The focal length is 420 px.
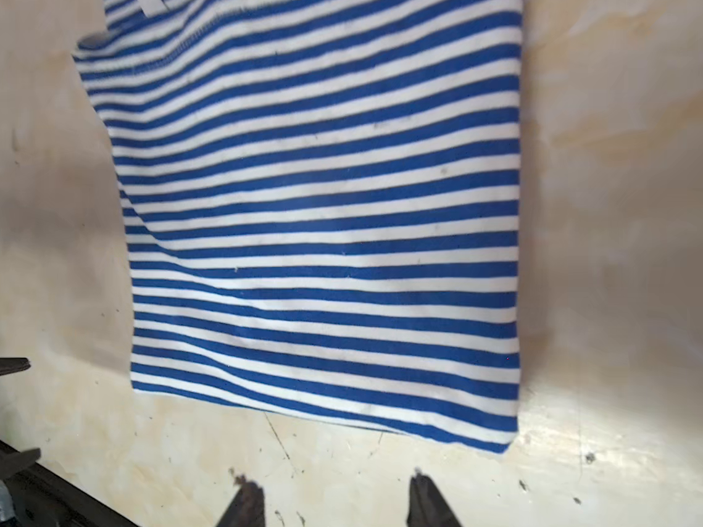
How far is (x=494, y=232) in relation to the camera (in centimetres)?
15.2

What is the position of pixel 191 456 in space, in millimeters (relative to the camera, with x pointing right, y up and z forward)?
(-96, -107, 243)

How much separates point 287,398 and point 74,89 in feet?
0.78

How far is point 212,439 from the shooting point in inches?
9.16

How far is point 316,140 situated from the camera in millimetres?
184

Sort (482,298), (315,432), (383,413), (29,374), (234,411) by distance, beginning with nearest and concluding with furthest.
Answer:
(482,298)
(383,413)
(315,432)
(234,411)
(29,374)

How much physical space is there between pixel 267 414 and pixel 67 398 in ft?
0.65

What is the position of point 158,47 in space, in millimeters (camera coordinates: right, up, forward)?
(-106, 112, 226)

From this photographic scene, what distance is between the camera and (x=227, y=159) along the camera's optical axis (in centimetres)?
20.8

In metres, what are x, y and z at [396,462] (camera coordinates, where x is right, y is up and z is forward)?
(0.019, -0.080, 0.179)

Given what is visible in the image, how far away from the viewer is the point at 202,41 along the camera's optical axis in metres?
0.21

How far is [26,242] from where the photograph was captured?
318mm

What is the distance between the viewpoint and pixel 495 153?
150 millimetres

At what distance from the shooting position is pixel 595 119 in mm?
136

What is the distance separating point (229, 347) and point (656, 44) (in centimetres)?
20.8

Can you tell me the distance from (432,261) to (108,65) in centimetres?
22.5

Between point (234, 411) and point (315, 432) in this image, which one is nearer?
point (315, 432)

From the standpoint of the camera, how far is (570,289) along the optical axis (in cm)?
14.3

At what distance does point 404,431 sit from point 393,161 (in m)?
0.10

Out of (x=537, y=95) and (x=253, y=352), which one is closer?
(x=537, y=95)

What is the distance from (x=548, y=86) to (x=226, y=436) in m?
0.22

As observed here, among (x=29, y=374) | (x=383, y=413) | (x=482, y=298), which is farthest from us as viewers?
(x=29, y=374)

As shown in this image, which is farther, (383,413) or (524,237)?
(383,413)
